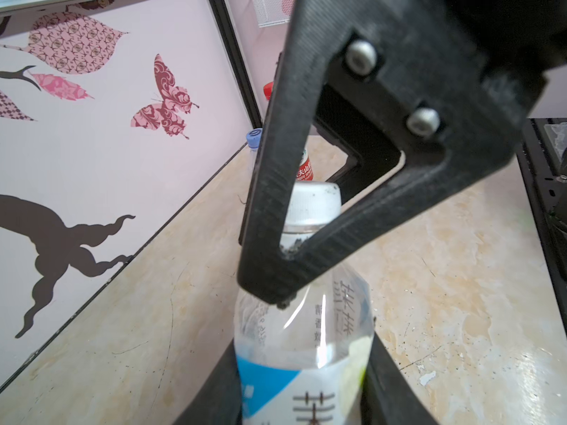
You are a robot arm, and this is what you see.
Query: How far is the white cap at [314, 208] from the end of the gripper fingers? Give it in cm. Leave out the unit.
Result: 5.4
